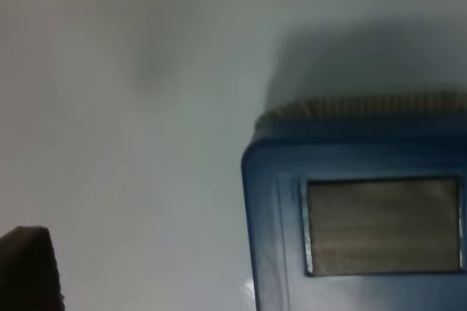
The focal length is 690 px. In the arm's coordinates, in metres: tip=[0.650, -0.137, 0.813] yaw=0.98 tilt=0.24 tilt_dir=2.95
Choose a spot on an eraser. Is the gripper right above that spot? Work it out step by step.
Eraser: at (386, 239)
Spot straight below the gripper: (351, 243)
Error right in the image ≈ 0.007 m
Error up in the image ≈ 0.001 m
Image right, in the arm's axes = (cos(yaw), sin(yaw)) = (cos(0.98), sin(0.98)) = (0.557, 0.830)
Image up, in the arm's axes = (-sin(yaw), cos(yaw)) = (-0.830, 0.557)
Move = error right * image right + error up * image up = 0.007 * (0.557, 0.830) + 0.001 * (-0.830, 0.557) = (0.003, 0.006) m
Target = tip + move = (0.650, -0.137) + (0.003, 0.006) = (0.653, -0.131) m
Length of the move = sqrt(0.003^2 + 0.006^2) = 0.007 m
Lined up (within 0.02 m)? 0.007 < 0.02, so yes
